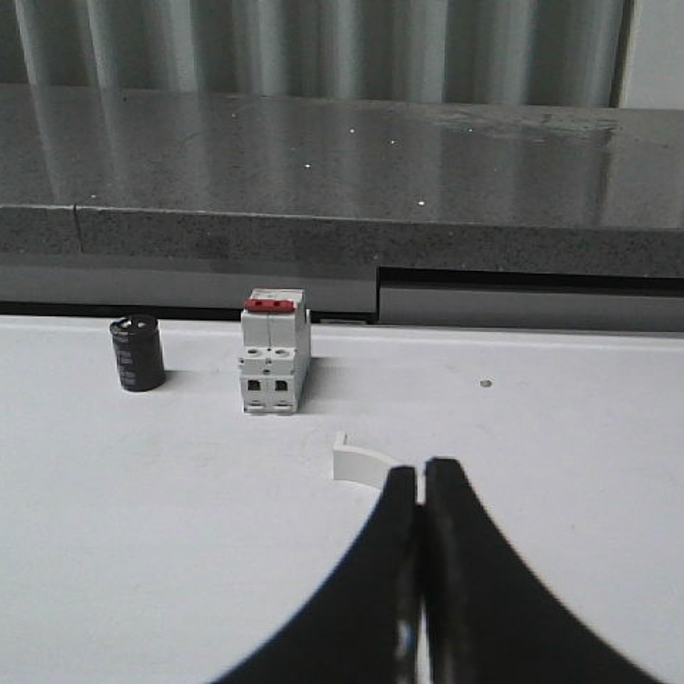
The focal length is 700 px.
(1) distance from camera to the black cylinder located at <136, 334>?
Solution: about 18.5in
